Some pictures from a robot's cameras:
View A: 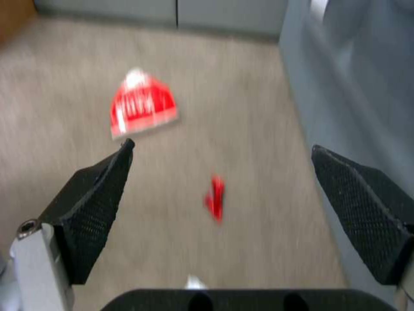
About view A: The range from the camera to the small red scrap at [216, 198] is 40.3 cm.
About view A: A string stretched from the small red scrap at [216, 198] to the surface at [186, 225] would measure 6.9 cm.
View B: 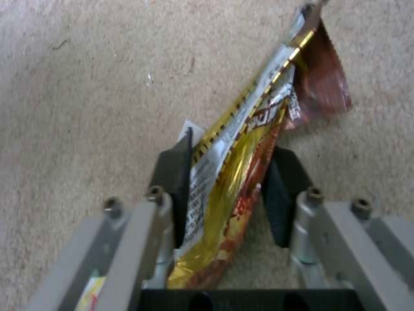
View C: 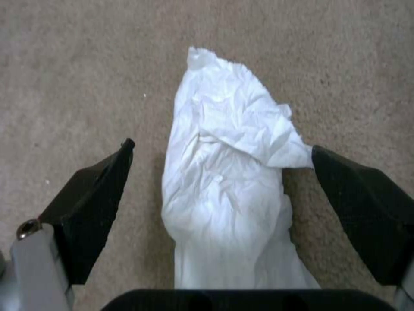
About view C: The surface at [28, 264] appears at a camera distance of 5.8 cm.
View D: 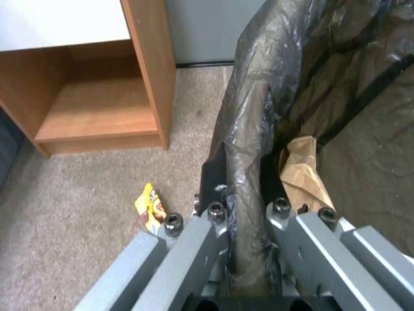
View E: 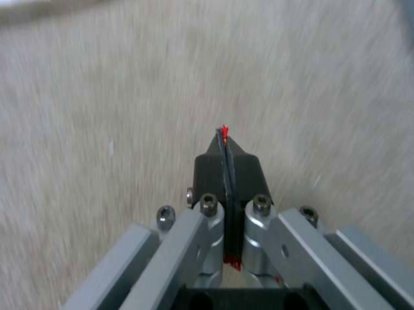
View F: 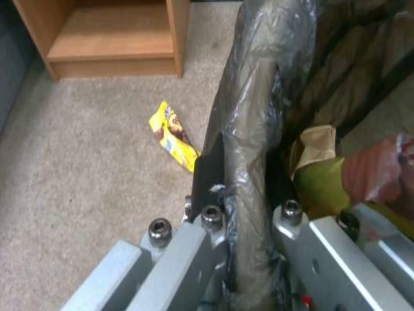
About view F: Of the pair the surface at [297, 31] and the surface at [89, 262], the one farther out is the surface at [89, 262].
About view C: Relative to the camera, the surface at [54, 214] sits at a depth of 7.0 cm.
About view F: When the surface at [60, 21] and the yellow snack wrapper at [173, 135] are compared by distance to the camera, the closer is the yellow snack wrapper at [173, 135].
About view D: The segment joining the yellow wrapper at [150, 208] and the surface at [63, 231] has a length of 24.5 cm.
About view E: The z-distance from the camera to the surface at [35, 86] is 18.8 cm.
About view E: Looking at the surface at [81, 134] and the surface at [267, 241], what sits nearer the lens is the surface at [267, 241].
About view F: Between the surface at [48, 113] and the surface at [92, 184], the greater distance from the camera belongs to the surface at [48, 113].
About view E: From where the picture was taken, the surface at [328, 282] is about 5.9 cm away.
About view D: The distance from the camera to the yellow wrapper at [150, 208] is 51.8 cm.
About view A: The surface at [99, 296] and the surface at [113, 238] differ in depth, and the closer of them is the surface at [99, 296].
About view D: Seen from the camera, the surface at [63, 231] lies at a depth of 54.6 cm.
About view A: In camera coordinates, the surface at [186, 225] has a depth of 37.5 cm.
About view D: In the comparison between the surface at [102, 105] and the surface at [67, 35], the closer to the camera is the surface at [67, 35].
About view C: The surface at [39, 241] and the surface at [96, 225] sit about 2.2 cm from each other.
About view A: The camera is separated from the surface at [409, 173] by 21.1 cm.
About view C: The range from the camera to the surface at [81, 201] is 7.5 cm.
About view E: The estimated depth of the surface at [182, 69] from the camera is 20.1 cm.
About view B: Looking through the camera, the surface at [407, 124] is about 12.1 cm away.
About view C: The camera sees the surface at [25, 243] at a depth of 6.2 cm.
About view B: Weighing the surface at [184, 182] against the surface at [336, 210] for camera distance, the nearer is the surface at [336, 210].
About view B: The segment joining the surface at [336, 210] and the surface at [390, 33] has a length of 11.7 cm.
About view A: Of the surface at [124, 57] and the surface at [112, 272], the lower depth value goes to the surface at [112, 272].
